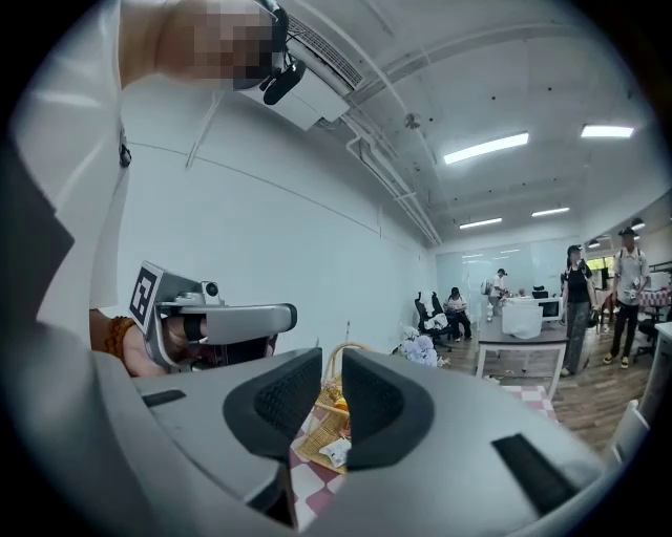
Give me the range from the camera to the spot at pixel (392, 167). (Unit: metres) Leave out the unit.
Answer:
1.77
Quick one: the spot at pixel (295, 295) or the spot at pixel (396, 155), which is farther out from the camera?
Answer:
spot at pixel (396, 155)
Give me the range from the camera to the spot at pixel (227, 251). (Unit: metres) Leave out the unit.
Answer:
0.95
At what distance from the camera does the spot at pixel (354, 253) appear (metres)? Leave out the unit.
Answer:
1.90
